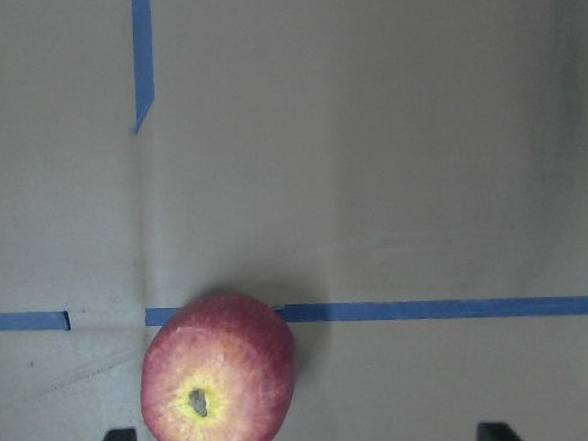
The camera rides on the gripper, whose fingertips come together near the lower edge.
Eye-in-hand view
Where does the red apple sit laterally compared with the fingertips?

left: 0.03 m

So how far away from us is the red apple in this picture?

about 0.24 m

